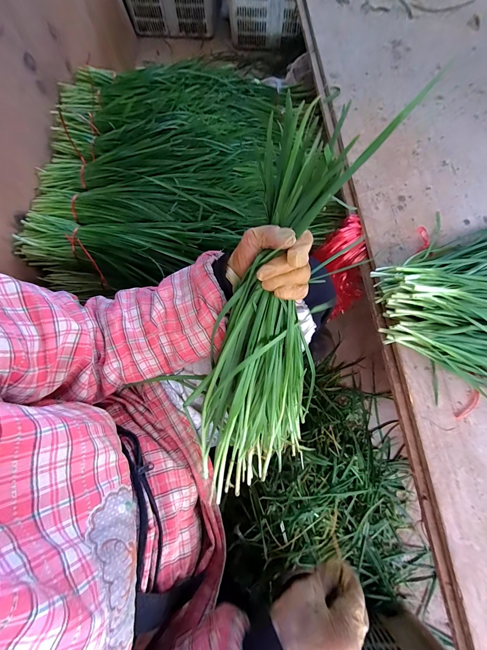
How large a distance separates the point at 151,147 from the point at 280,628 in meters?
0.780

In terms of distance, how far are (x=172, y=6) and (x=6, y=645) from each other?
6.040 ft

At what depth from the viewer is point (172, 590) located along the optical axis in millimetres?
274

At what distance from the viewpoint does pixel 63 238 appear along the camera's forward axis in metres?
0.535

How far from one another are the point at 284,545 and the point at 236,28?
5.994 feet

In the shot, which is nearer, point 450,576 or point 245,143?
point 450,576

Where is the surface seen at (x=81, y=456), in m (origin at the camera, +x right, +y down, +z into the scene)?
(-0.133, 0.108, 0.217)

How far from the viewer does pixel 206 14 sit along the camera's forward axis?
1166 millimetres

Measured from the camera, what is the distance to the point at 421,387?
37.7cm

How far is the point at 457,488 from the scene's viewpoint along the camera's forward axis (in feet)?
1.097

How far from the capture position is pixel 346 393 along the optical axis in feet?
2.440

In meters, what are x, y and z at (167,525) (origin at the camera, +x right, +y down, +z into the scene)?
(-0.082, 0.218, 0.287)

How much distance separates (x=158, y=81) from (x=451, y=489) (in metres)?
1.028

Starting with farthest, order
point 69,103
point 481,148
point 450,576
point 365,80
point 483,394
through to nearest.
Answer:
point 69,103
point 365,80
point 481,148
point 483,394
point 450,576

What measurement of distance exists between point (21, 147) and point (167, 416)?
2.274ft

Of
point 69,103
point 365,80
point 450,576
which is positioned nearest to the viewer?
point 450,576

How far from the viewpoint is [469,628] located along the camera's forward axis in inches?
11.53

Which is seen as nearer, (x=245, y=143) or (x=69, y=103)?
(x=245, y=143)

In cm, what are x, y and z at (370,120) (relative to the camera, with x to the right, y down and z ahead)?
(26.3, -42.3, 54.8)

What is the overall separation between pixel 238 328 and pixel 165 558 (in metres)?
0.255

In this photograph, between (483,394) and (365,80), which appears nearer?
(483,394)

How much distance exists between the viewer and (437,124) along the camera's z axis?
552 mm

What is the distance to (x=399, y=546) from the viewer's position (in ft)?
2.051
